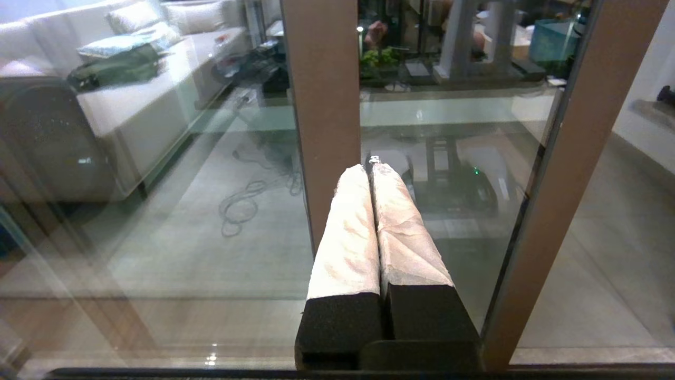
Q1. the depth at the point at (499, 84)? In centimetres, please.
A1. around 47.8cm

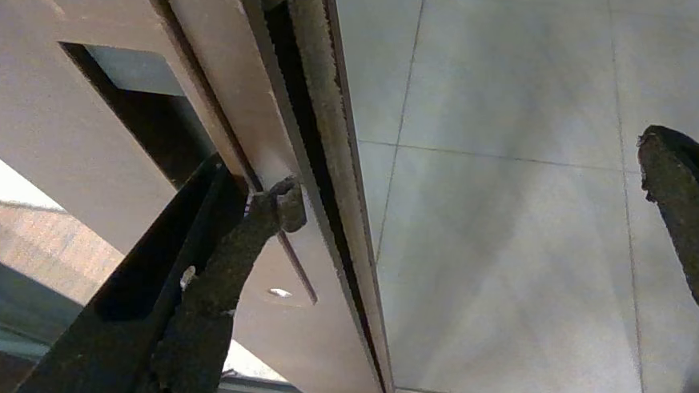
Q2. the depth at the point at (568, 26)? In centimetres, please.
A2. around 144.2cm

